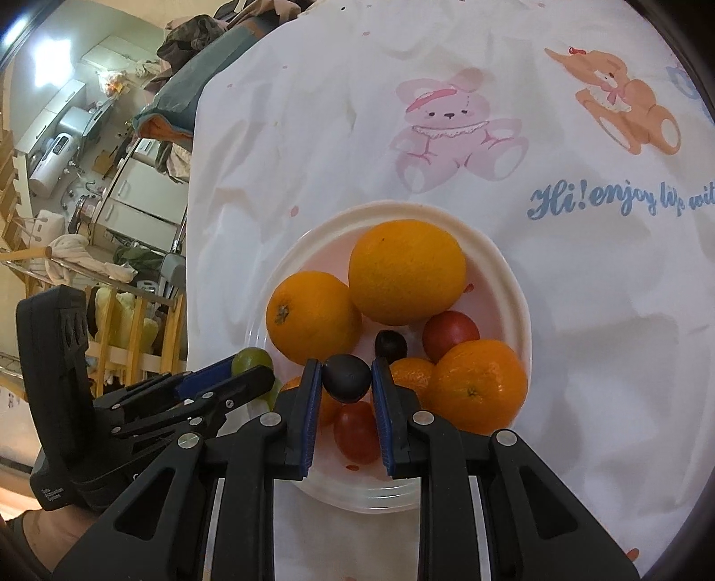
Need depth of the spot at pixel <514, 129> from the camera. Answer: 14.1 cm
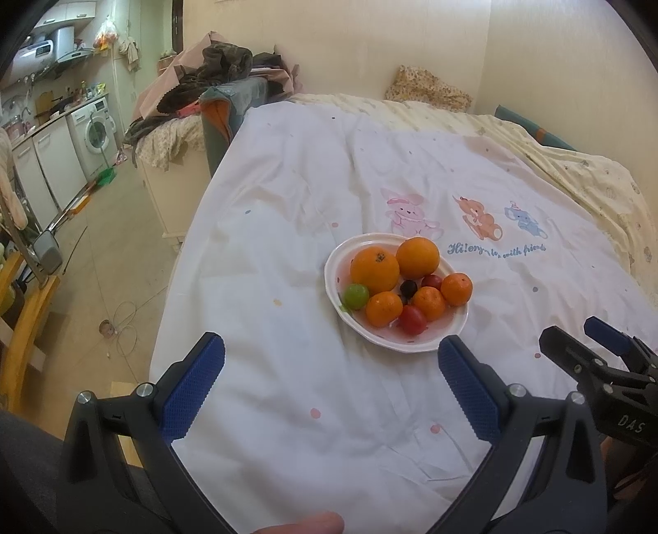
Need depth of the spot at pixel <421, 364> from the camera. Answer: 25.7 cm
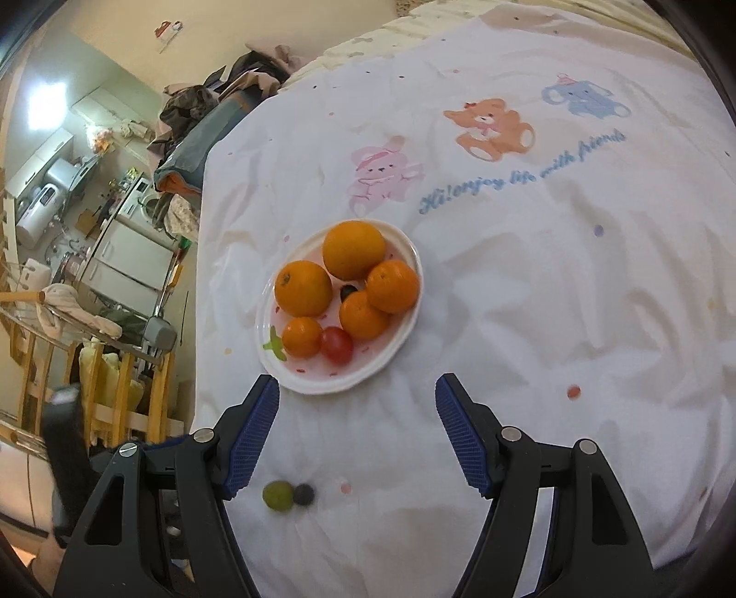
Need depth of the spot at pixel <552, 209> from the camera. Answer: 20.3 cm
